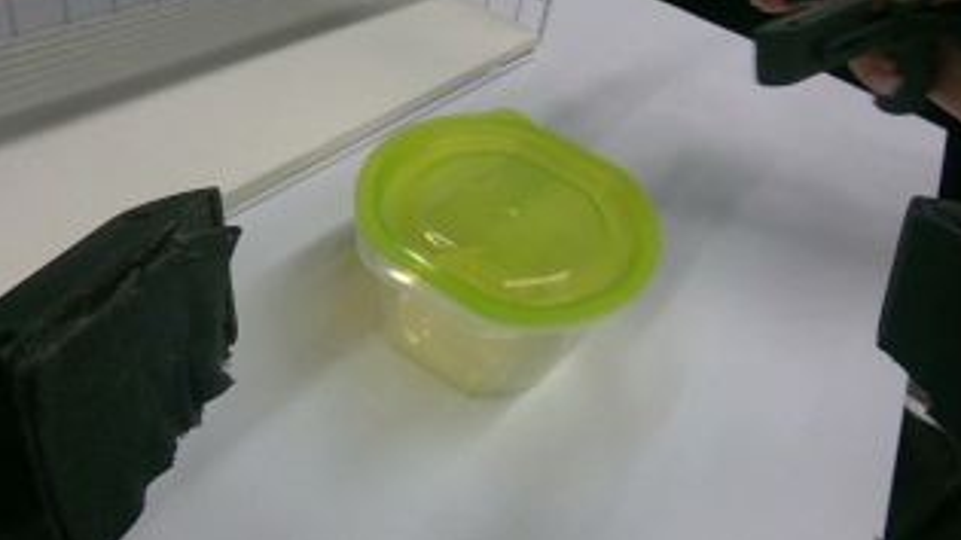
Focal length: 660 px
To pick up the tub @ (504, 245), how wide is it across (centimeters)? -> My estimate is 10.2 cm.
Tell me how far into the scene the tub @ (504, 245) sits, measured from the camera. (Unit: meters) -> Depth: 0.225 m.
